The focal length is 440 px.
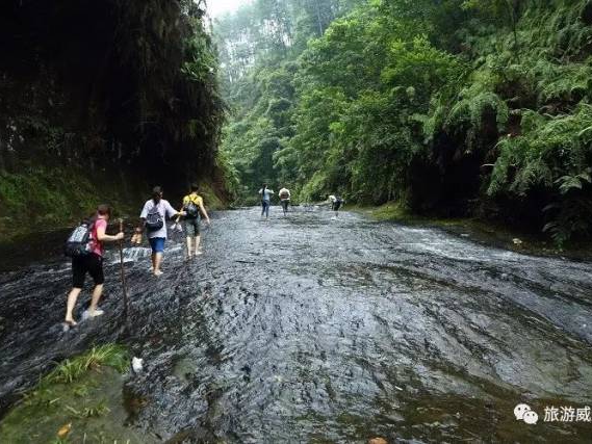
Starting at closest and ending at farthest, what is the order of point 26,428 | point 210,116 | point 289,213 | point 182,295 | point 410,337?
point 26,428 → point 410,337 → point 182,295 → point 210,116 → point 289,213

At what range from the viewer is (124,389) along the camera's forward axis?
4819 millimetres

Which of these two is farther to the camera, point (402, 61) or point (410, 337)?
point (402, 61)

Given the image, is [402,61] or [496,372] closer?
[496,372]

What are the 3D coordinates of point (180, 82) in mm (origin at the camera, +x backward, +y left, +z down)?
(-19553, 5108, -6168)

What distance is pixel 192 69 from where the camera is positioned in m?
19.2

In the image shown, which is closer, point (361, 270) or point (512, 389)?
point (512, 389)

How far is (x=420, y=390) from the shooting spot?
473 cm

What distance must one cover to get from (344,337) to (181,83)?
1662 cm

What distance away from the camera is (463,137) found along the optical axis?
15571mm

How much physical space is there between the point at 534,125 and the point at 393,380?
10.5 metres

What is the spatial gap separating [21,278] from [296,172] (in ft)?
151

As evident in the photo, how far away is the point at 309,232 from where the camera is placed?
634 inches

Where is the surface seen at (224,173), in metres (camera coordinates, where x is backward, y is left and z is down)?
(-33.19, 5.39, -3.67)

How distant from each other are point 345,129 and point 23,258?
14473mm

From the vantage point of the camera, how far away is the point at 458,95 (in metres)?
15.5

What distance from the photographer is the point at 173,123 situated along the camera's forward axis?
2058cm

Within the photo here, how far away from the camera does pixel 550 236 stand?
38.6ft

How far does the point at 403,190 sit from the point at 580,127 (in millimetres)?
10448

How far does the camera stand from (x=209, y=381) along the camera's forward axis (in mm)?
4974

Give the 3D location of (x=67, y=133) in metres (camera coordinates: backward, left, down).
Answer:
(-17.04, 8.82, -3.41)

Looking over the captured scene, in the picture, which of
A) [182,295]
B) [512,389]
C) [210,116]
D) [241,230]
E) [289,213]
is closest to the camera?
[512,389]

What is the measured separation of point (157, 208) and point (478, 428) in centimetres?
748
